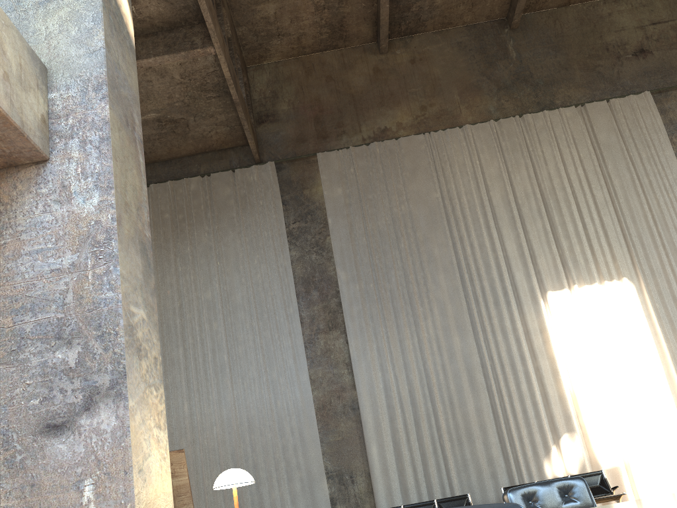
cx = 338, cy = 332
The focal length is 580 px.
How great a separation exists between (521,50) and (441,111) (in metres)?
2.54

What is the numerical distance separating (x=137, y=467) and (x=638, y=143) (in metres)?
13.2

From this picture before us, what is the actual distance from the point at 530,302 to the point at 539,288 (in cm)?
41

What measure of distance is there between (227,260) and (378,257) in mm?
3285

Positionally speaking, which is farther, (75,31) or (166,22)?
(166,22)

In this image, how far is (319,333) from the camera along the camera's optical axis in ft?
40.0

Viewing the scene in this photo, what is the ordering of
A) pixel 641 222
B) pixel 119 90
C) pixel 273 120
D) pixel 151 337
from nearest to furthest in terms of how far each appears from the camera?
1. pixel 151 337
2. pixel 119 90
3. pixel 641 222
4. pixel 273 120

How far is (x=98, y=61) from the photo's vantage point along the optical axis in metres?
3.84

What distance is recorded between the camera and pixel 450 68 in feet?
45.4

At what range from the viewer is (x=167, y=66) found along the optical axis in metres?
10.9

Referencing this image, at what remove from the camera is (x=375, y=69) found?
14.0m

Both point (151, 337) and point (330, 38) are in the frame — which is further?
point (330, 38)

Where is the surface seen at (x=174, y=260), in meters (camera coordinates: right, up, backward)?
(-3.58, 1.56, -12.67)

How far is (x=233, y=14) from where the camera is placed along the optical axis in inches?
502

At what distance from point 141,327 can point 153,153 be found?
10948 mm

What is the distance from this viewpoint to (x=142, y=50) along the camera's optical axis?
1007cm

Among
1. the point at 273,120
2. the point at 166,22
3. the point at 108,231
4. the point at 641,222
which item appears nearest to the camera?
the point at 108,231

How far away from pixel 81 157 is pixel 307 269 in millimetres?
9045

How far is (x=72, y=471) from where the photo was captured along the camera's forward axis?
3.09m

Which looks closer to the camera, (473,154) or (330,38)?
(473,154)

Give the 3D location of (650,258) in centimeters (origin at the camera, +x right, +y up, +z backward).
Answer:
(645, 154, -1202)

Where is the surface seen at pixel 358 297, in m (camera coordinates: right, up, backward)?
(0.42, 0.73, -12.17)

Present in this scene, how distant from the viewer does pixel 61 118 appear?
12.3ft
